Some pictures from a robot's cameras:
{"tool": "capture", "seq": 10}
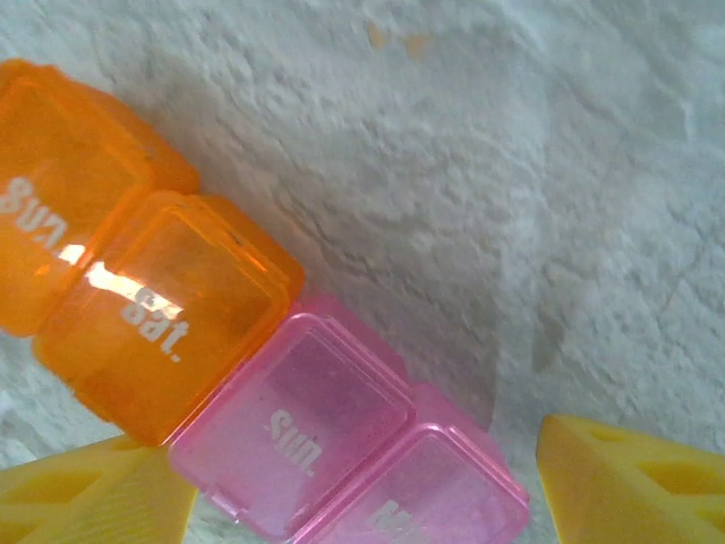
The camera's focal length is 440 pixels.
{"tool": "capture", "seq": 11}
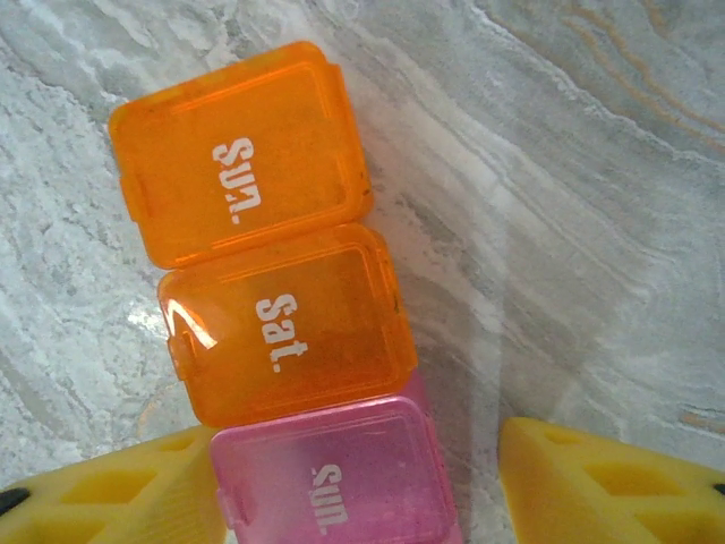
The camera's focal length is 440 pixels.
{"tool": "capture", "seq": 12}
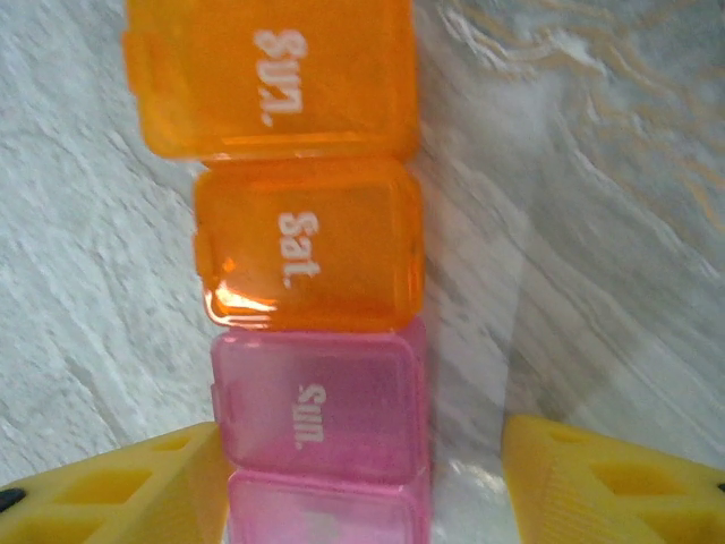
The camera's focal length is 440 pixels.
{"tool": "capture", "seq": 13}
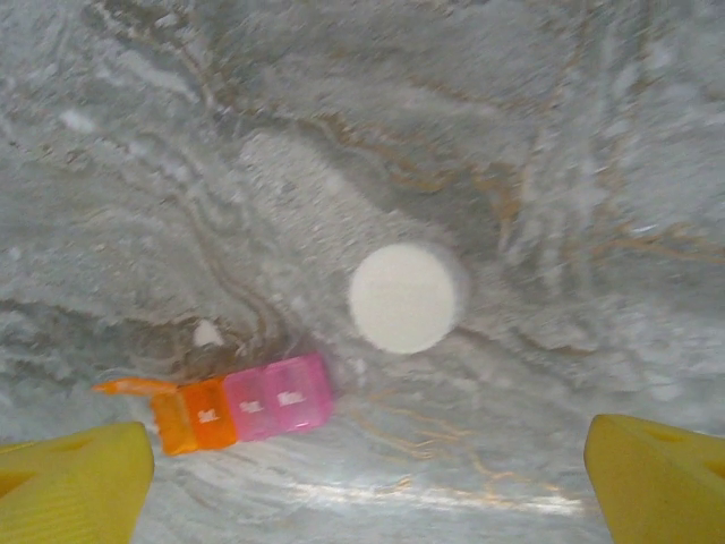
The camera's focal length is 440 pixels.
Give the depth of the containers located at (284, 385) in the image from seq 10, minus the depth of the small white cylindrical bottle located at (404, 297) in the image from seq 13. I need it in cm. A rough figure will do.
-9
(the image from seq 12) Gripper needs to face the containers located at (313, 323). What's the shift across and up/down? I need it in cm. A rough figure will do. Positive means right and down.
(-1, -3)
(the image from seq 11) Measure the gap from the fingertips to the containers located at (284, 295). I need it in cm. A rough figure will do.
4
